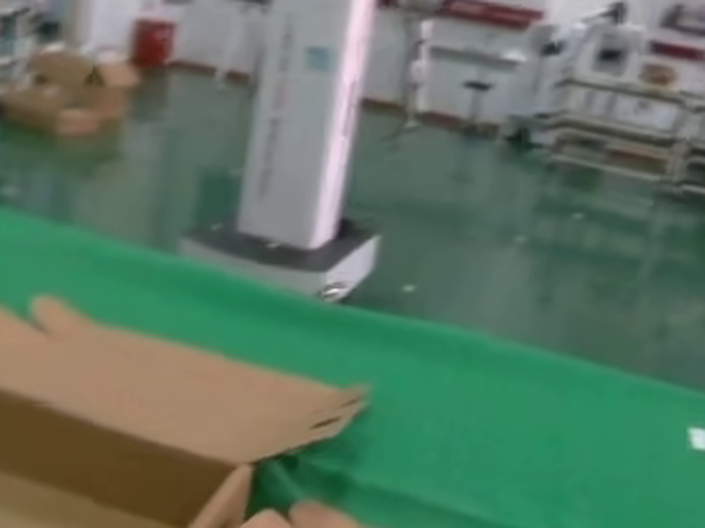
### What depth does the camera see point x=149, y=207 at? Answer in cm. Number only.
376.5

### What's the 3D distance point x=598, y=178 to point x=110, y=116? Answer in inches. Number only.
136.2

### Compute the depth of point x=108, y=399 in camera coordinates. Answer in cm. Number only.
53.8

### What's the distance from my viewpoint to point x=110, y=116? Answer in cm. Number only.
529.9

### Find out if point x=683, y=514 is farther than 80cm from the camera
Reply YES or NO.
NO.

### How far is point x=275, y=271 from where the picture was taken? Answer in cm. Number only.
242.4

